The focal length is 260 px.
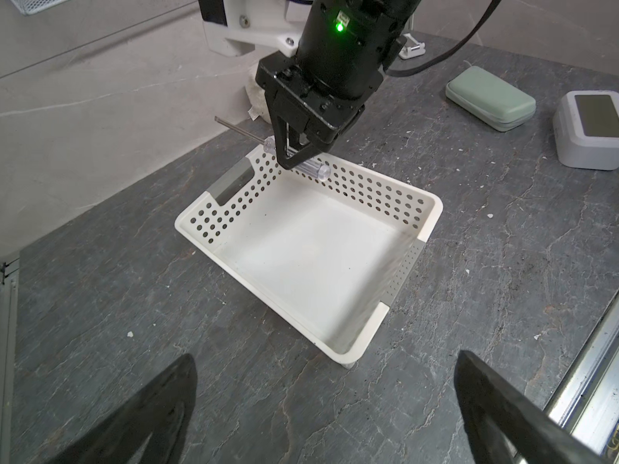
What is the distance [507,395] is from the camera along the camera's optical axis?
0.068 m

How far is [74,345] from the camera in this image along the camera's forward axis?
0.388 m

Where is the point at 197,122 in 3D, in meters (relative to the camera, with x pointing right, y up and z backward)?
(-0.262, 0.244, -0.630)

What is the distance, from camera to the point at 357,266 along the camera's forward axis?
36.5 centimetres

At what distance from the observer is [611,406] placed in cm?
23.5

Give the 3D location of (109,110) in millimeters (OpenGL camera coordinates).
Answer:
(-388, 222, -527)

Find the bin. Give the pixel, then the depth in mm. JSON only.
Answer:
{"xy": [435, 200], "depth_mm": 303}

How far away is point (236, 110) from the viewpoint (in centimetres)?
66.8

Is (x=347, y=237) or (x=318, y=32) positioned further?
(x=347, y=237)

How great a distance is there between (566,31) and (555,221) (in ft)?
1.635

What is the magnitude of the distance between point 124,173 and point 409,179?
0.601 m

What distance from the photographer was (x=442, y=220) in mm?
380

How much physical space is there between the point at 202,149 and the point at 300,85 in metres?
0.488

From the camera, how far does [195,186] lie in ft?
1.758

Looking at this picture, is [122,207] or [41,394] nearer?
[41,394]

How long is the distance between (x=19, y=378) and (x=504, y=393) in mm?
555

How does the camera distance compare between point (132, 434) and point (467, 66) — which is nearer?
point (132, 434)

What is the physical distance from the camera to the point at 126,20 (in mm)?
474
